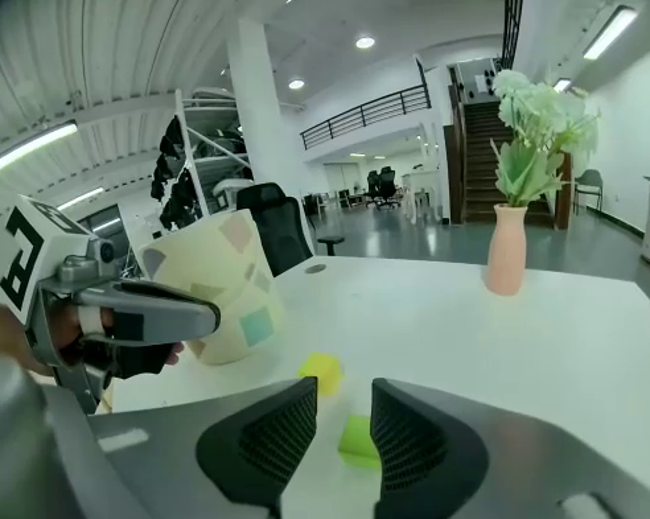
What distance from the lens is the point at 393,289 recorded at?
32.6cm

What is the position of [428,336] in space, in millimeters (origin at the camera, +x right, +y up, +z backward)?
(121, -89, -204)

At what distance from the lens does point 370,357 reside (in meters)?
0.200

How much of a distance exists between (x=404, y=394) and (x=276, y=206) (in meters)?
1.460

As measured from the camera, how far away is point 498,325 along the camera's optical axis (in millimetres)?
178

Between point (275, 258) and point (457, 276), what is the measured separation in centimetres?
120.7

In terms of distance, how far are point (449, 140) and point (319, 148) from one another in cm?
524.6

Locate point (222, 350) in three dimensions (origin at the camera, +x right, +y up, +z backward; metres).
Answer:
(-0.140, -0.118, -0.239)

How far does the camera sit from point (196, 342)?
0.771 ft

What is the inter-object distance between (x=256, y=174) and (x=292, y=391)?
1.662 meters

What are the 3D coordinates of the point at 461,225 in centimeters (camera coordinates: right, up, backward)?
(176.0, 48.8, -225.5)

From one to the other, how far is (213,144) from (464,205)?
2.841 m

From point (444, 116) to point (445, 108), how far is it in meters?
0.260

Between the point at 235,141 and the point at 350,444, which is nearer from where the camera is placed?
the point at 350,444

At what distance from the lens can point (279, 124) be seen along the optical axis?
142.4cm

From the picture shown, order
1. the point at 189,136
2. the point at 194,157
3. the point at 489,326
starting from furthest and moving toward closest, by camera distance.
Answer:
the point at 194,157
the point at 189,136
the point at 489,326

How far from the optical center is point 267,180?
4.821 feet

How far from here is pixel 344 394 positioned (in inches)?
6.47

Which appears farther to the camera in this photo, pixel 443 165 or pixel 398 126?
pixel 398 126

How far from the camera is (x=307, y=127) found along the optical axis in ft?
21.438

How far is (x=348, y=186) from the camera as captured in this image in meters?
5.971

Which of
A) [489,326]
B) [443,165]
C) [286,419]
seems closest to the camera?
[286,419]
